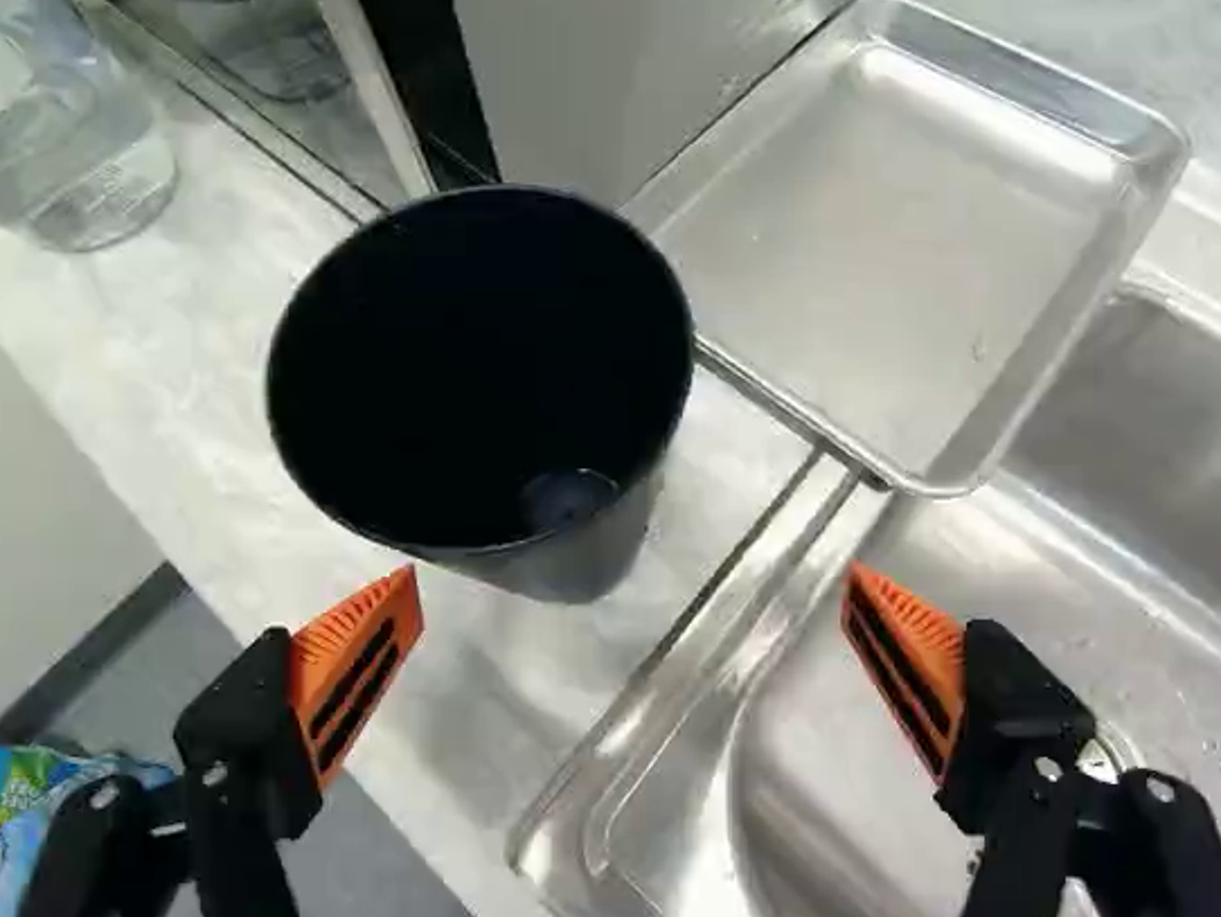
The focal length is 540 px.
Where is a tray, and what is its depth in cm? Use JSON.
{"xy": [899, 228], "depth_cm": 32.3}
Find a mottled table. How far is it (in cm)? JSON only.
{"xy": [480, 717], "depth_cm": 24.0}
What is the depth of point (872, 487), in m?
0.27
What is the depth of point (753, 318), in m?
0.30
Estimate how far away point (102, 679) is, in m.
0.98
